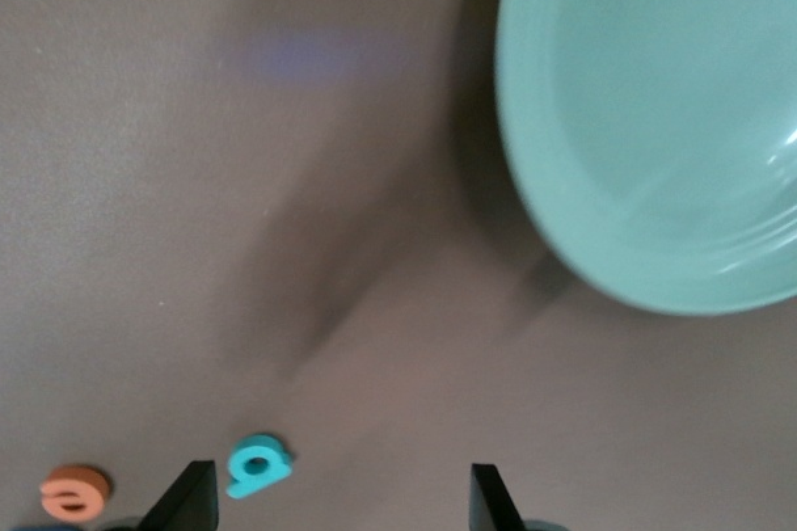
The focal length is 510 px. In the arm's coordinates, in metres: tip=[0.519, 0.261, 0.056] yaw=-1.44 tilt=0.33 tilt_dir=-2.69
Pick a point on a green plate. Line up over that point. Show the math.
Green plate: at (665, 139)
Spot straight below the gripper: (338, 374)
Error right in the picture ≈ 0.126 m
Error up in the picture ≈ 0.097 m
Picture right, in the arm's axes = (cos(yaw), sin(yaw)) = (cos(-1.44), sin(-1.44)) = (0.130, -0.991)
Picture up, in the arm's axes = (-sin(yaw), cos(yaw)) = (0.991, 0.130)
Move = error right · picture right + error up · picture up = 0.126 · (0.130, -0.991) + 0.097 · (0.991, 0.130) = (0.113, -0.112) m
Goal = tip + move = (0.519, 0.261) + (0.113, -0.112) = (0.632, 0.149) m
Distance to move = √(0.113² + (-0.112)²) = 0.159 m
Lined up already (within 0.02 m)? 0.159 ≥ 0.02, so no
